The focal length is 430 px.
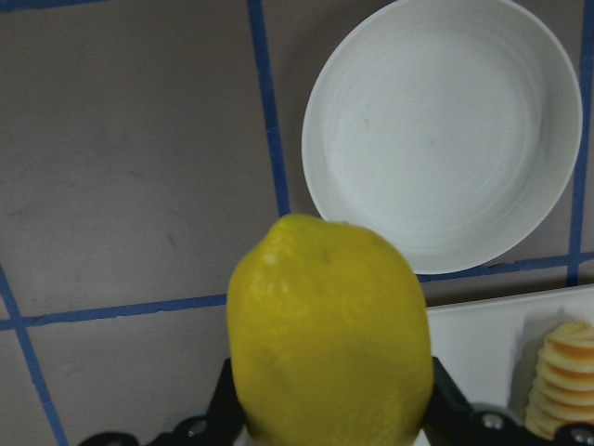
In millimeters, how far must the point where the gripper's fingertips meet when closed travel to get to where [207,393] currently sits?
273

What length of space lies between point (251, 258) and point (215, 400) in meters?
0.042

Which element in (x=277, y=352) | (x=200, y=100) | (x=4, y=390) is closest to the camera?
(x=277, y=352)

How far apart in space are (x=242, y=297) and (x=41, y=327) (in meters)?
0.324

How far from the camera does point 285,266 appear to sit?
0.393 feet

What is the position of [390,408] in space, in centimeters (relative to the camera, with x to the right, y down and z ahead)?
(2.6, 5.2, 12.2)

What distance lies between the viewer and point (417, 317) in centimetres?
12.8

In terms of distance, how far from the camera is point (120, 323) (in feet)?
1.211

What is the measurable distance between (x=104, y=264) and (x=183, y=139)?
4.85 inches

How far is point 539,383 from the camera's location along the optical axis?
0.376m

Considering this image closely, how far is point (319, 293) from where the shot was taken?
117mm

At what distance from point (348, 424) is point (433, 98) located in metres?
0.257

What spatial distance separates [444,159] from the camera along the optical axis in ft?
1.081

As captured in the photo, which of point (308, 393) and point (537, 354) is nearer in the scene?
point (308, 393)

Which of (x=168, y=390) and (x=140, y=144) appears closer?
(x=140, y=144)

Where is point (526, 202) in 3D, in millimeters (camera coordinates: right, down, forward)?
(175, -16, 331)

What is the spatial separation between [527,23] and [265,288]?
0.889 feet

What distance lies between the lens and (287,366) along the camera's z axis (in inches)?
4.66

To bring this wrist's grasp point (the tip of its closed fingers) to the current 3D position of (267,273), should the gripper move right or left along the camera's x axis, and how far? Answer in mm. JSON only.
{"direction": "left", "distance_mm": 20}

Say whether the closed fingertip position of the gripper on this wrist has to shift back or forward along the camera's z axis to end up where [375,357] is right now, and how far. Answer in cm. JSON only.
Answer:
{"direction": "back", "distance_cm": 4.1}

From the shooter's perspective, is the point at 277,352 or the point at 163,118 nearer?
the point at 277,352

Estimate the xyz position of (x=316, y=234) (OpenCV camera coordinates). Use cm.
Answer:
(0.5, 0.3, 12.6)

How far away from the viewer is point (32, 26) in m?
0.292

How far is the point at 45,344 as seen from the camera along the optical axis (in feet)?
1.223

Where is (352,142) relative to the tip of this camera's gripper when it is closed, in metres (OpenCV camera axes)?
(0.028, -0.118, 0.162)

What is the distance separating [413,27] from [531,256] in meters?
0.212

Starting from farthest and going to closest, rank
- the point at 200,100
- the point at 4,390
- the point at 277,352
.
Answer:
the point at 4,390, the point at 200,100, the point at 277,352
